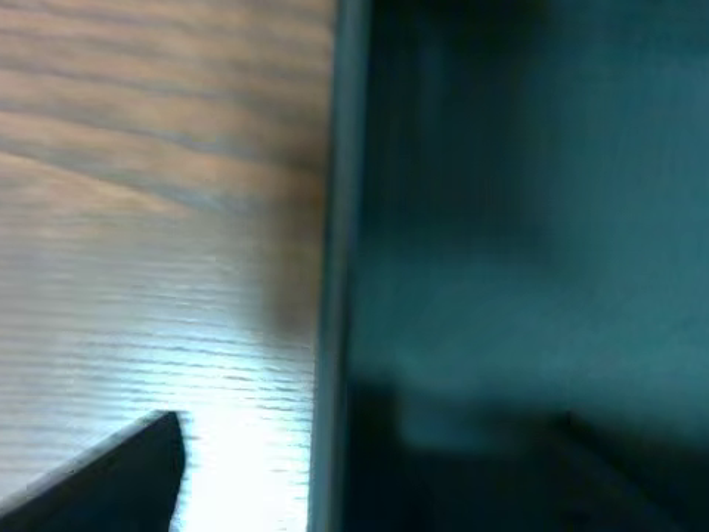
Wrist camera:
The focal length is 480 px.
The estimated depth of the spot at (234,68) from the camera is 15.8 cm.
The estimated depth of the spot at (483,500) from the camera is 16.4 cm.
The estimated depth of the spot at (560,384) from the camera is 16.5 cm.
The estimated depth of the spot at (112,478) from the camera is 6.9 cm.
